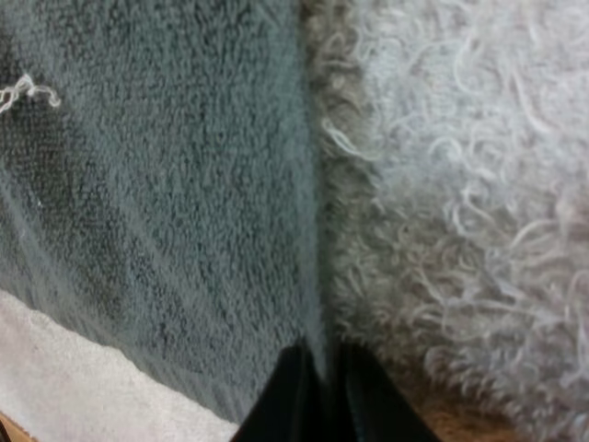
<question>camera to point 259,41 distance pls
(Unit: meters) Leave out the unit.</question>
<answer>0.090</answer>
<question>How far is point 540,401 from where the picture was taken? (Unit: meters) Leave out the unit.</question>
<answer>0.084</answer>
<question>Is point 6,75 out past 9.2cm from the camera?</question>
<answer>yes</answer>
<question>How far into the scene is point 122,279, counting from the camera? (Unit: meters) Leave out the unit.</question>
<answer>0.162</answer>
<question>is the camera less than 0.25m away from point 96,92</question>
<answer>yes</answer>
